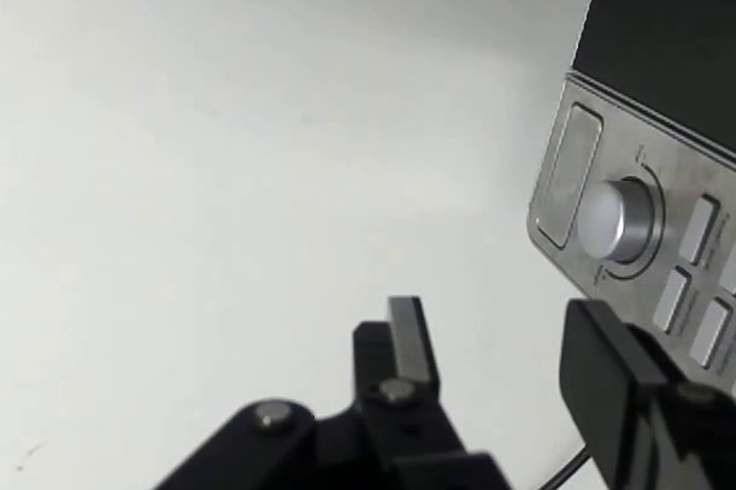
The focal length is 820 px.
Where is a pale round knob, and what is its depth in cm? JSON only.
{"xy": [618, 204], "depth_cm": 30.2}
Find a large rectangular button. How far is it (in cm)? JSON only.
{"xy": [714, 318], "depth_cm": 26.6}
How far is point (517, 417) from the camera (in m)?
0.458
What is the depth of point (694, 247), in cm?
27.8
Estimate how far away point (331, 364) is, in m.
0.418
